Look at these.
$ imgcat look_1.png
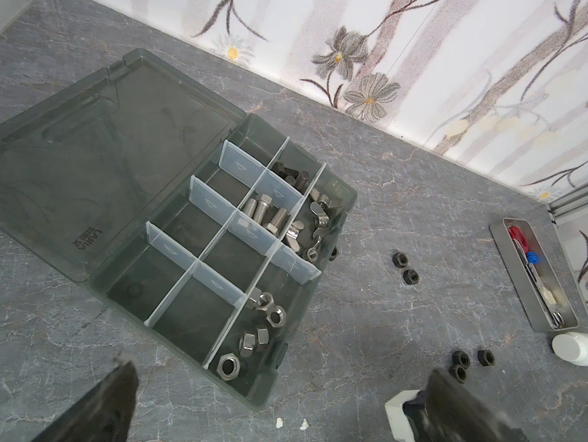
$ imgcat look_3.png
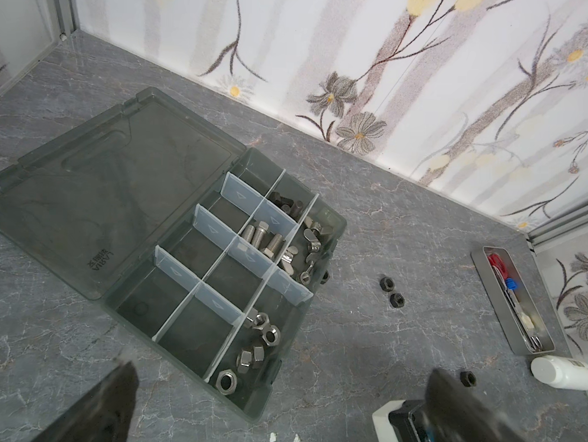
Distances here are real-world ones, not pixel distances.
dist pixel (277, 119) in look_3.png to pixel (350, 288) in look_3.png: 348 millimetres
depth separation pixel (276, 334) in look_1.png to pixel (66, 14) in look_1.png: 77 millimetres
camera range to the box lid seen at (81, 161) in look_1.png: 342 millimetres
